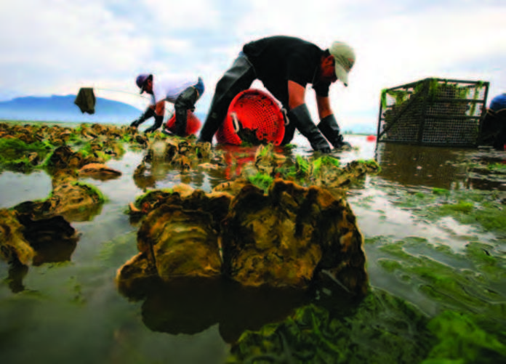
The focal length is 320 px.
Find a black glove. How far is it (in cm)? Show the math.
Position in the image: (307, 128)
Edges: (293, 108), (326, 152)
Size in the image = √((326 - 293)² + (152 - 108)²) = 55 px
Physical size ≈ 33.5 cm
Distance from the camera = focal length × physical size / size in the image = 320 × 33.5 / 55 = 194.9 cm
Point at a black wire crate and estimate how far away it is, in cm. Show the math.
Position in the image: (432, 112)
Edges: (379, 118), (485, 107)
Size in the image = √((485 - 379)² + (118 - 107)²) = 107 px
Physical size ≈ 112.3 cm
Distance from the camera = focal length × physical size / size in the image = 320 × 112.3 / 107 = 335.9 cm
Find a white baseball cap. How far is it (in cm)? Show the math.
Position in the image: (342, 59)
Edges: (339, 41), (346, 85)
Size in the image = √((346 - 339)² + (85 - 41)²) = 45 px
Physical size ≈ 27.9 cm
Distance from the camera = focal length × physical size / size in the image = 320 × 27.9 / 45 = 198.4 cm
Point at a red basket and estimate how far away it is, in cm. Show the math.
Position in the image: (252, 119)
Edges: (218, 128), (282, 112)
Size in the image = √((282 - 218)² + (128 - 112)²) = 66 px
Physical size ≈ 45.9 cm
Distance from the camera = focal length × physical size / size in the image = 320 × 45.9 / 66 = 222.5 cm
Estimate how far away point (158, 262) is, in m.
0.634
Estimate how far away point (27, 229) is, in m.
0.692
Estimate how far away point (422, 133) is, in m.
3.424
